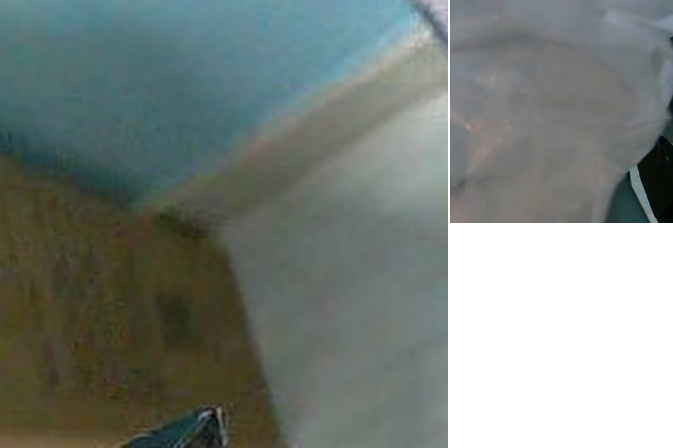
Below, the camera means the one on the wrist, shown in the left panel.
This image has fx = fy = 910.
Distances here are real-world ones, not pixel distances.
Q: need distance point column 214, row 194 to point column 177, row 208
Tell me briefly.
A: Close to 37 mm.
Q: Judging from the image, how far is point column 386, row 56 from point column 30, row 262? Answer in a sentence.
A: My estimate is 335 mm.
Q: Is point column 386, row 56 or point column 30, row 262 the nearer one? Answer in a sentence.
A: Point column 30, row 262 sits closer.
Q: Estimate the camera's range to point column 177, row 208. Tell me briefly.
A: Estimated at 867 mm.
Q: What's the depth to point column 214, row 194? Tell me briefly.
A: Maybe 870 mm.
